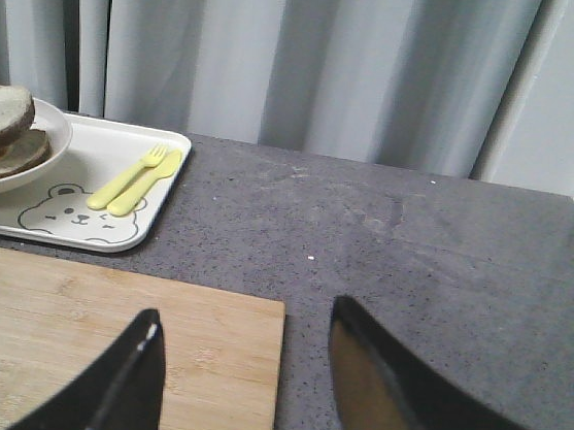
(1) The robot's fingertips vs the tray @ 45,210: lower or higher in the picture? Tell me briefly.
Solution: In the picture, the robot's fingertips appear lower than the tray @ 45,210.
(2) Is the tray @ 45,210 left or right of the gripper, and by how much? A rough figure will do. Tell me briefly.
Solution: Best guess: 20cm to the left.
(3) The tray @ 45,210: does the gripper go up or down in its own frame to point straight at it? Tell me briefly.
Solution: Move down.
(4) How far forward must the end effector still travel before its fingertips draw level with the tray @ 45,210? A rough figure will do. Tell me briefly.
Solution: 37cm.
